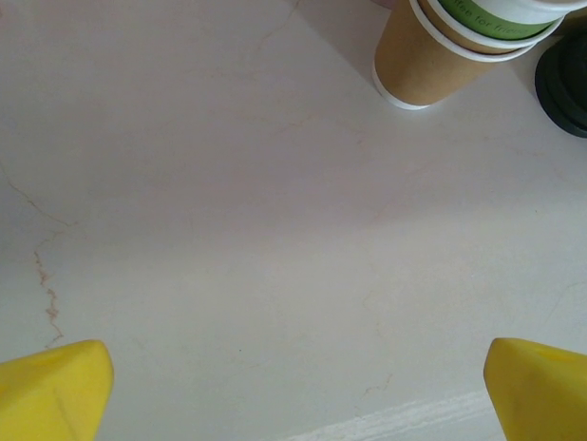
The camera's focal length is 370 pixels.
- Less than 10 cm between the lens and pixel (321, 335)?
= No
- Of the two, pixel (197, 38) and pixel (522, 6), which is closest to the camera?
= pixel (522, 6)
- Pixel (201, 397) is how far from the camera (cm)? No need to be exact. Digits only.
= 24
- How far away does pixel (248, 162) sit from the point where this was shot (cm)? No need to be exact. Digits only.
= 27
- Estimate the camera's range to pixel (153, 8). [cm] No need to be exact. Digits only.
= 27
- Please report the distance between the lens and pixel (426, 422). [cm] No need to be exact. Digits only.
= 26
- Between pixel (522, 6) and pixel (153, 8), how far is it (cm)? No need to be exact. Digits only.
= 24
